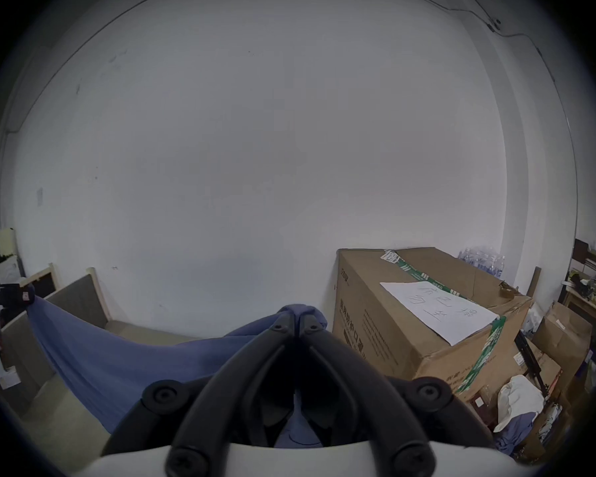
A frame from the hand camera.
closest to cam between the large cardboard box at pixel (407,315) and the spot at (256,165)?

the large cardboard box at pixel (407,315)

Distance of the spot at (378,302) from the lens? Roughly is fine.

42 cm

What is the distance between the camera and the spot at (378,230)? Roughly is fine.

79 cm

